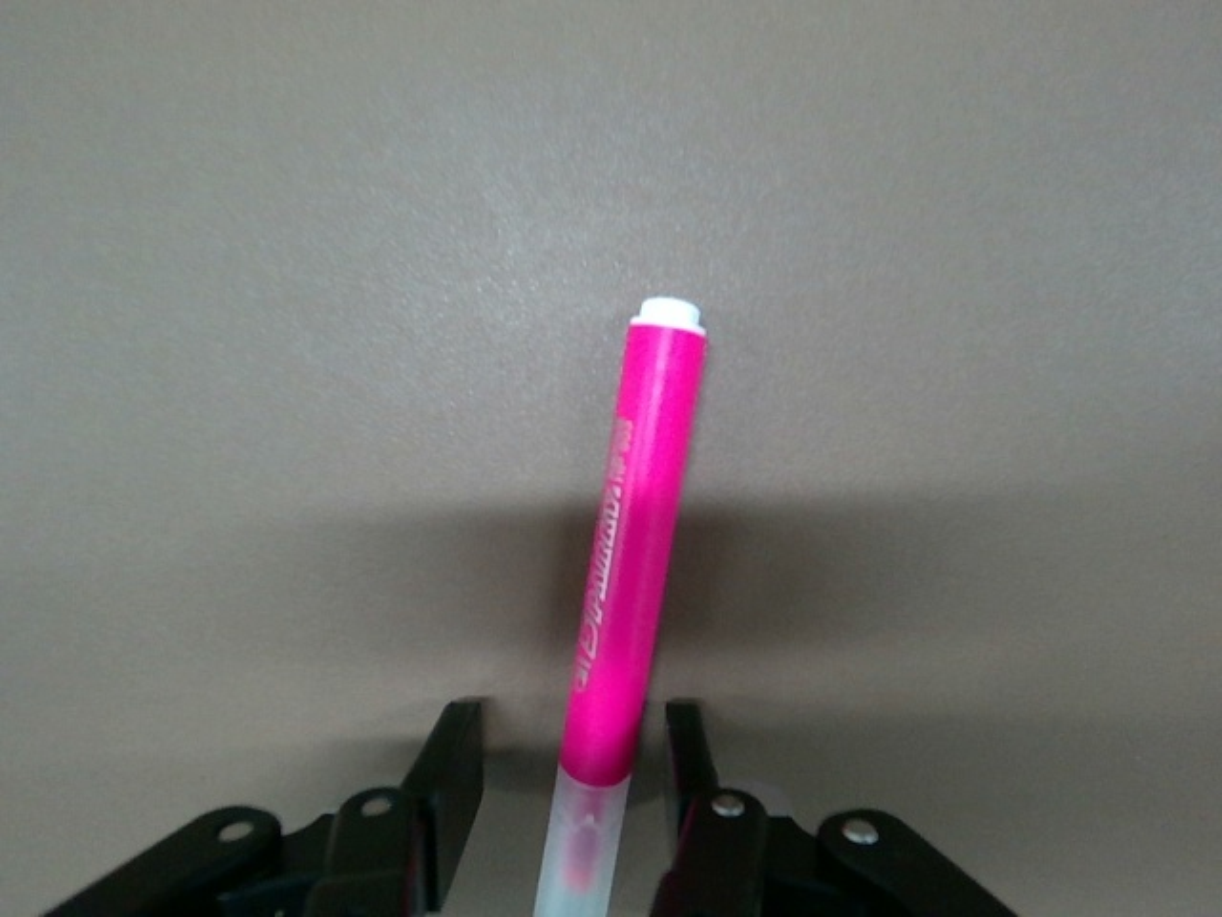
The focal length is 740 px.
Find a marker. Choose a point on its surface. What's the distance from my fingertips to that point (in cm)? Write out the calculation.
Where the fingertips would meet: pixel (570, 746), depth ≈ 16.4 cm
Marker: pixel (663, 352), depth ≈ 13.3 cm
Ahead = object depth − fingertip depth = 13.3 − 16.4 = -3.1 cm
Right of the fingertips ≈ 1.9 cm
Down from the fingertips ≈ -8.3 cm
Distance = √(ahead² + right² + down²) = √((-3.1)² + 1.9² + (-8.3)²) = 9.1 cm
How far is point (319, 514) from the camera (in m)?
0.15
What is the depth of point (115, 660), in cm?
15.3
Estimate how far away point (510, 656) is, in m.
0.15
